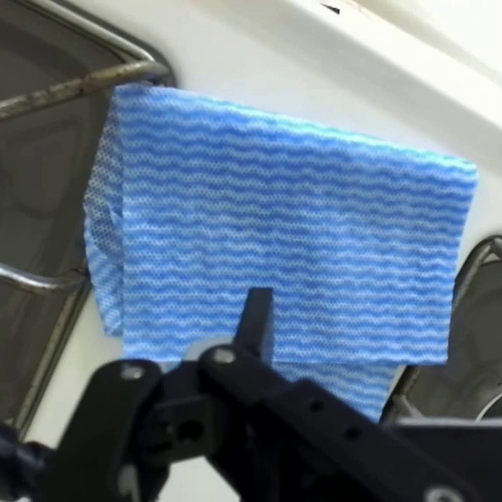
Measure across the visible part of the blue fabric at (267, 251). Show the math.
Physical size: about 18.6 cm
Edges: (84, 207), (451, 297)
Size in pixels = sqrt((451 - 84)^2 + (297 - 207)^2) = 378 px
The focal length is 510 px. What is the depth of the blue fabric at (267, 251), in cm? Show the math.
Distance from the camera = focal length * physical size / size in pixels = 510 * 18.6 / 378 = 25.1 cm
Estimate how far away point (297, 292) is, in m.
0.258
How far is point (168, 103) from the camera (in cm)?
21.8
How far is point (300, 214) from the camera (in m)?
0.246
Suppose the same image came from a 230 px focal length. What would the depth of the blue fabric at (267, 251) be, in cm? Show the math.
Distance from the camera = focal length * physical size / size in pixels = 230 * 18.6 / 378 = 11.3 cm
